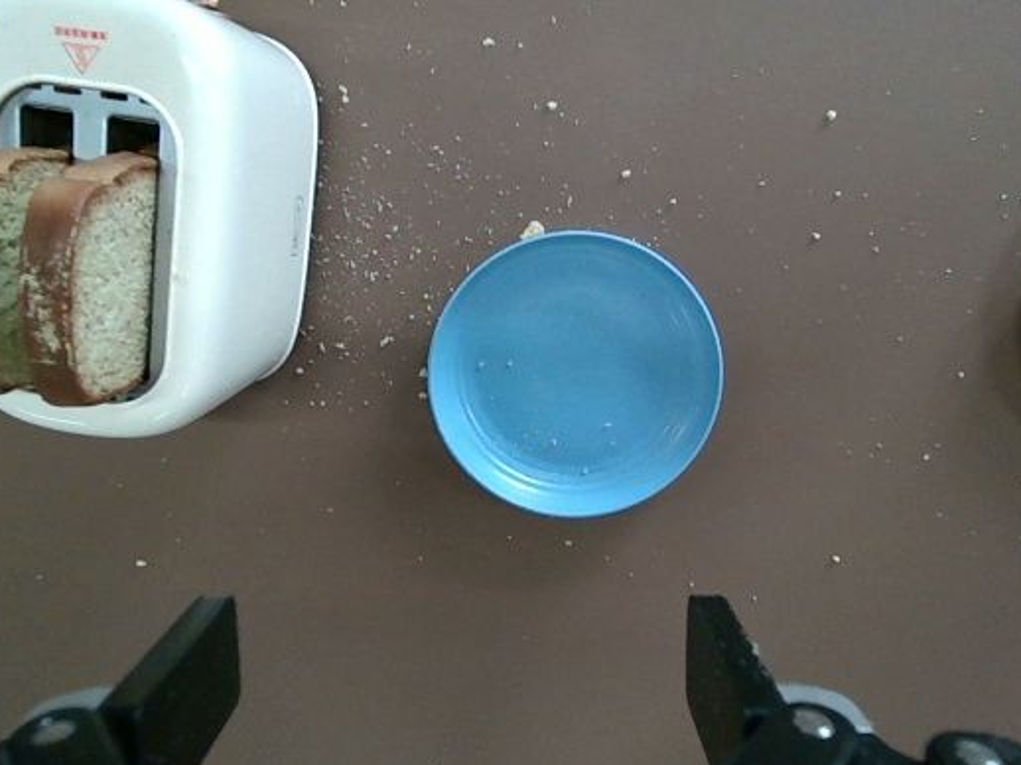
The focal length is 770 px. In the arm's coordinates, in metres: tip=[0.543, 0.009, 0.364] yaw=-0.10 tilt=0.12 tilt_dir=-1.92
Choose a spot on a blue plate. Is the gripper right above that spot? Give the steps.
Blue plate: pixel (574, 359)
Going straight down, the gripper lands at: (513, 307)
Error right in the image ≈ 0.042 m
Error up in the image ≈ -0.038 m
Image right, in the arm's axes = (cos(yaw), sin(yaw)) = (cos(-0.10), sin(-0.10)) = (0.995, -0.100)
Image up, in the arm's axes = (-sin(yaw), cos(yaw)) = (0.100, 0.995)
Move = error right × image right + error up × image up = 0.042 × (0.995, -0.100) + (-0.038) × (0.100, 0.995) = (0.038, -0.042) m
Goal = tip + move = (0.543, 0.009) + (0.038, -0.042) = (0.581, -0.033) m
Length of the move = √(0.038² + (-0.042)²) = 0.057 m
Lined up (within 0.02 m)? 0.057 ≥ 0.02, so no
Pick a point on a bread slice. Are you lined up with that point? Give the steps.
Bread slice: pixel (93, 215)
Going straight down, the gripper lands at: (513, 307)
Error right in the image ≈ -0.163 m
Error up in the image ≈ 0.078 m
Image right, in the arm's axes = (cos(yaw), sin(yaw)) = (cos(-0.10), sin(-0.10)) = (0.995, -0.100)
Image up, in the arm's axes = (-sin(yaw), cos(yaw)) = (0.100, 0.995)
Move = error right × image right + error up × image up = -0.163 × (0.995, -0.100) + 0.078 × (0.100, 0.995) = (-0.154, 0.094) m
Goal = tip + move = (0.543, 0.009) + (-0.154, 0.094) = (0.389, 0.103) m
Length of the move = √((-0.154)² + 0.094²) = 0.180 m
Lined up (within 0.02 m)? 0.180 ≥ 0.02, so no
